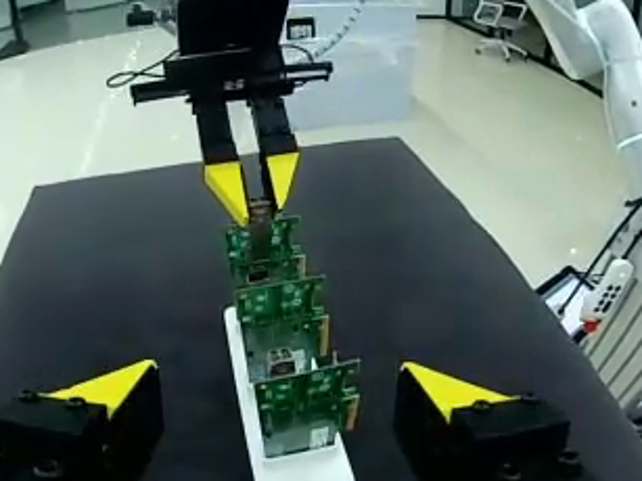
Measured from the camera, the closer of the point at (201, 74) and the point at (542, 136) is the point at (201, 74).
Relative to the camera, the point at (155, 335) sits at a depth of 44.9 cm.
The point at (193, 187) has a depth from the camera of 68.4 cm.
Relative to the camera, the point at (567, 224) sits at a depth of 195.2 cm.
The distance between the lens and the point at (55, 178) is 215.2 cm.
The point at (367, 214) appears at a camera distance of 63.6 cm.
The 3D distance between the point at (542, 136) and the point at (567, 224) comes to 104.2 cm.
